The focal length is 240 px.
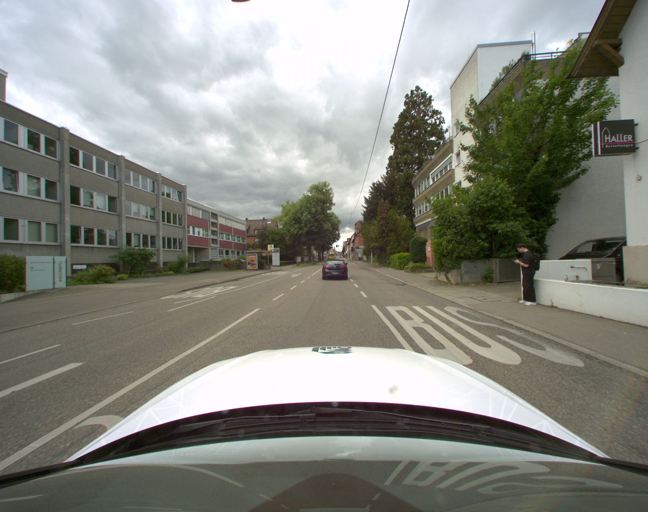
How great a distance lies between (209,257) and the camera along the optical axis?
1656 inches

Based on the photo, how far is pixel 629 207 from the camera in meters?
7.14

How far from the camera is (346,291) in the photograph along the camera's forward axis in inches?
418

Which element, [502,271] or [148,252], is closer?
[502,271]

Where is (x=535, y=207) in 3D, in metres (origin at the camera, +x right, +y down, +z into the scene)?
(10.79, -2.40, 12.65)

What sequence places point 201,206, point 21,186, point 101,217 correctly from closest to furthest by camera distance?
point 21,186 → point 101,217 → point 201,206

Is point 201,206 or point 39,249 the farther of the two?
point 201,206

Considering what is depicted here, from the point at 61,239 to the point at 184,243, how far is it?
14.7 meters

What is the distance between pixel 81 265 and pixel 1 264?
29.3ft

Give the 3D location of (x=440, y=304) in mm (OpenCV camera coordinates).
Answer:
(3445, 1516, 7472)

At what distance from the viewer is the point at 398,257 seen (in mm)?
23155

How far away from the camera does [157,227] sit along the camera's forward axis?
28.8 metres

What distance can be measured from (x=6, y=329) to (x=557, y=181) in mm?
23126

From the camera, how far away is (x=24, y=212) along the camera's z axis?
55.1 feet

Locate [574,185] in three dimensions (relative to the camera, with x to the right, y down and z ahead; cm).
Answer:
(1361, -375, 1341)

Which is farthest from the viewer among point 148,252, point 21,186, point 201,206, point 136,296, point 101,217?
point 201,206

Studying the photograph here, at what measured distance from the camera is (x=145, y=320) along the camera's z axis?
259 inches

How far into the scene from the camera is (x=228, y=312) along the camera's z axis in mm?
7061

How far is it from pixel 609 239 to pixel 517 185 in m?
3.92

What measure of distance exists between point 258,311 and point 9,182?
76.1 feet

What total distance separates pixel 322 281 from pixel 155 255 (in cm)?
2052

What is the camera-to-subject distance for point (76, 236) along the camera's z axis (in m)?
23.6

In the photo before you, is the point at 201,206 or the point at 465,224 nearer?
the point at 465,224
